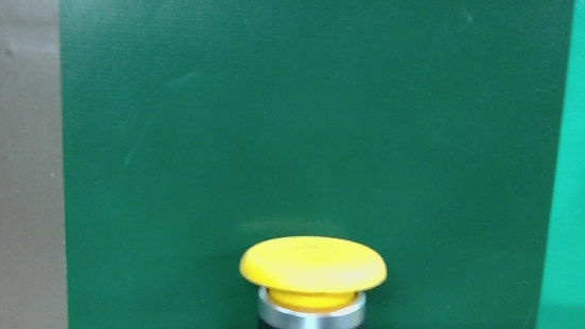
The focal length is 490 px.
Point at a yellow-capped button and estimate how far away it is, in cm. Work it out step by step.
Position in the image: (311, 274)
Edges: (242, 274), (386, 274)
Size in pixels = 386 - 242 = 144 px
True size: about 3.9 cm
Distance from the camera = focal length * true size / size in pixels = 490 * 3.9 / 144 = 13.3 cm
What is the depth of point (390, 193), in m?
0.148
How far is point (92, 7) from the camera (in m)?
0.134
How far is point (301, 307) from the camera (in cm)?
12.4
